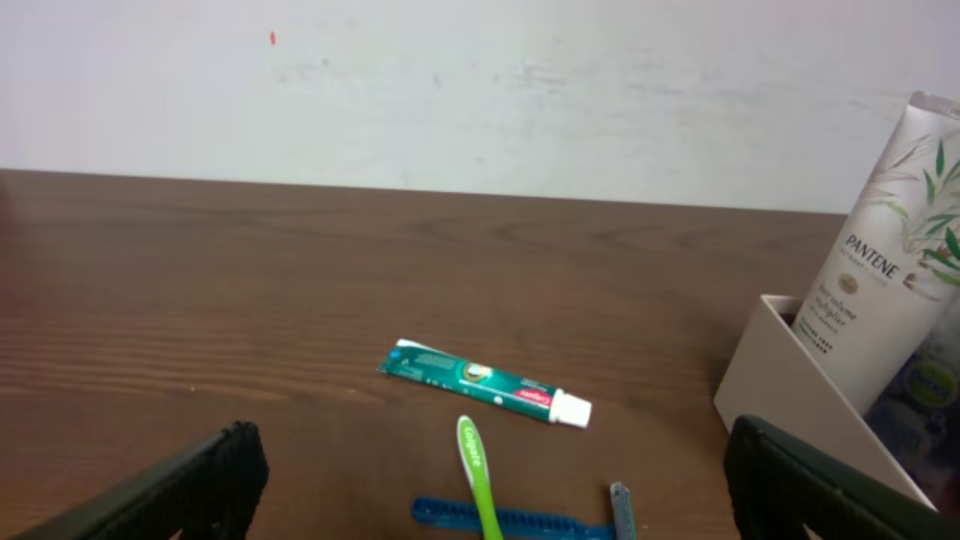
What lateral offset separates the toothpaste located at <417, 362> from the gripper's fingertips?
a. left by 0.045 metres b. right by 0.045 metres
a. left by 0.045 metres
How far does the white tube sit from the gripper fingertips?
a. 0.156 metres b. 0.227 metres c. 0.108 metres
b. 0.227 metres
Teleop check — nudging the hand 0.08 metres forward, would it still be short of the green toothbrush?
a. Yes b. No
a. Yes
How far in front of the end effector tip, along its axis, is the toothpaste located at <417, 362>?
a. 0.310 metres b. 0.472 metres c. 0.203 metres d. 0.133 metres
c. 0.203 metres
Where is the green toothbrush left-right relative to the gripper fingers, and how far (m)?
left by 0.008 metres
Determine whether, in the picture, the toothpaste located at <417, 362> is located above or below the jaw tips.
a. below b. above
b. above
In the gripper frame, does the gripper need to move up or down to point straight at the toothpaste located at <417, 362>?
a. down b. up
a. down
